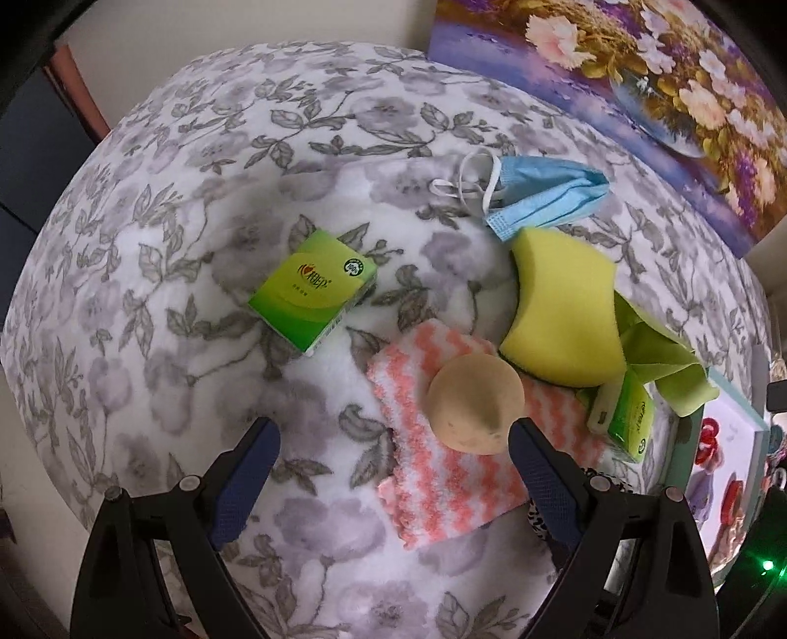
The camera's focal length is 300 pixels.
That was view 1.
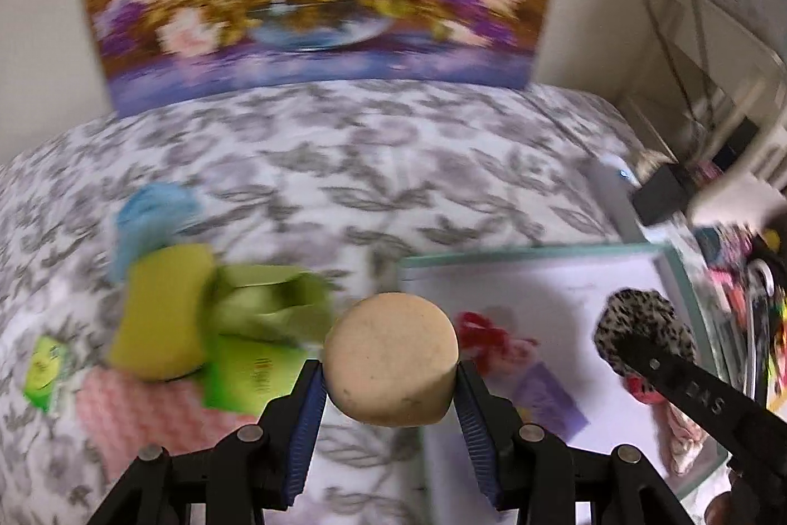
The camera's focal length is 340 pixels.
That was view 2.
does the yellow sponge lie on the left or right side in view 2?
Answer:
left
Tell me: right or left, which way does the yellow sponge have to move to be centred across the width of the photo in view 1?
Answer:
left
